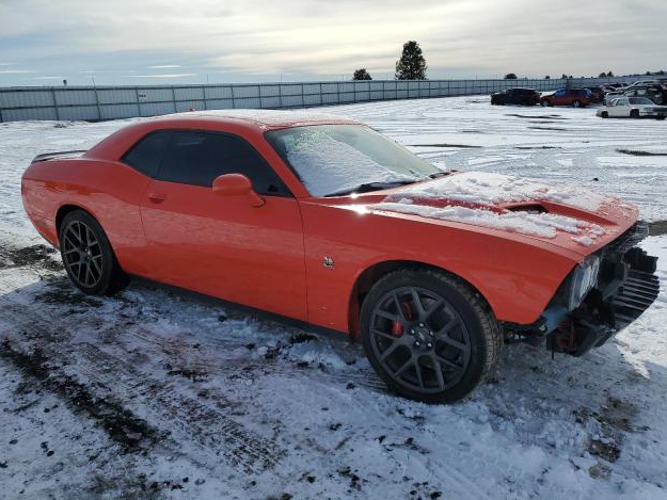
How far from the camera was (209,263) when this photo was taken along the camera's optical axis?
3.50 m

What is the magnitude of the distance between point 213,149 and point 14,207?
5379 millimetres

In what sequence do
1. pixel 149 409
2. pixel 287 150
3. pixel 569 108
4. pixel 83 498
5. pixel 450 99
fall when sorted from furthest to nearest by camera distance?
pixel 450 99 → pixel 569 108 → pixel 287 150 → pixel 149 409 → pixel 83 498

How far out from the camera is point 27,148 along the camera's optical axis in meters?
15.1

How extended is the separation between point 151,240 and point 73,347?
875mm

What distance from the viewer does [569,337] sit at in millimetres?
2682

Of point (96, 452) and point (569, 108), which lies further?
point (569, 108)

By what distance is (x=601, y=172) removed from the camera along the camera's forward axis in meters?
9.66

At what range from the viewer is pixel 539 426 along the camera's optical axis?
2.62 meters

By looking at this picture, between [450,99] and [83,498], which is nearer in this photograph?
[83,498]

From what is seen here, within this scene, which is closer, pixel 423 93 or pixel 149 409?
pixel 149 409

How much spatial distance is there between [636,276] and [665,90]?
2944cm

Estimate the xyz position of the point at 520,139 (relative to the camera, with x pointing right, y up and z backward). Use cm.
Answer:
(554, 329, -1571)

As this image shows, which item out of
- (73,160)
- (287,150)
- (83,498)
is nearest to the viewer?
(83,498)

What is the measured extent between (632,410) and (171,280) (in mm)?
2993

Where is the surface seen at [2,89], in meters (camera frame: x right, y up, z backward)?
(-15.75, 7.67, -25.32)

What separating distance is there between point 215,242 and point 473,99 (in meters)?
44.6

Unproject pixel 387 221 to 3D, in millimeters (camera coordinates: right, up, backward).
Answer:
(284, 150, -2769)

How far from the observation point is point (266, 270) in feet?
10.6

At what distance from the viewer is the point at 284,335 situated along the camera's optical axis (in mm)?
3639

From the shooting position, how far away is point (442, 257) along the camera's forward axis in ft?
8.46

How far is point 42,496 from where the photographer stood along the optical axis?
2.23m

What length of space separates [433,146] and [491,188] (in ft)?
35.7
